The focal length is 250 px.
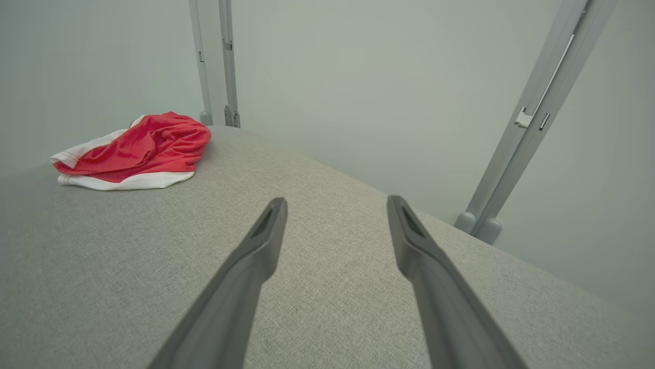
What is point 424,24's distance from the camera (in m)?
0.533

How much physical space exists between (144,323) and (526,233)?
69.4 centimetres

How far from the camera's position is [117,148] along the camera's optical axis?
37.7 cm

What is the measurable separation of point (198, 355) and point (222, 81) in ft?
3.631

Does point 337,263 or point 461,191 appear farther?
point 461,191

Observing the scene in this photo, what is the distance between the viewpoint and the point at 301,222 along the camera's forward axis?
31.3 cm

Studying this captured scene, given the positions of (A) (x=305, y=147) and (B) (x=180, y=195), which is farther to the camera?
(A) (x=305, y=147)

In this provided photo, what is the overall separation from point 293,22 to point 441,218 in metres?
0.691

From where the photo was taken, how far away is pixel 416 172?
2.145ft

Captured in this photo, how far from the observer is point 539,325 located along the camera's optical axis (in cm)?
23.0

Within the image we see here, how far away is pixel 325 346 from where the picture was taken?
194 mm

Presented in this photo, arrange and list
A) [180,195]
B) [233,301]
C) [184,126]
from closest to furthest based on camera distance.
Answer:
[233,301], [180,195], [184,126]

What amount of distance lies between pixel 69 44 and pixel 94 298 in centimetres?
75.8

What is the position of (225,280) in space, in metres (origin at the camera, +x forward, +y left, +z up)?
(0.068, 0.028, -0.026)

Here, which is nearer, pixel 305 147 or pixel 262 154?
pixel 262 154

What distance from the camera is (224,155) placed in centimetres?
44.7

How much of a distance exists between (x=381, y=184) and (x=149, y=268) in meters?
0.597

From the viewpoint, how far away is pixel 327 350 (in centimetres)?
19.1

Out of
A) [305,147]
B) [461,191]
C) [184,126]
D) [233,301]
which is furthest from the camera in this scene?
[305,147]

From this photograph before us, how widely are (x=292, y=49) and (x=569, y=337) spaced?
2.778 feet

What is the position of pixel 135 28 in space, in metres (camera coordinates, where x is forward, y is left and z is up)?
(0.707, 0.559, 0.451)

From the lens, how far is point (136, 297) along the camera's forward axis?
214mm

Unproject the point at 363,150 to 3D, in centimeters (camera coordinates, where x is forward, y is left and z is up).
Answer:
(73.2, -10.2, 9.4)
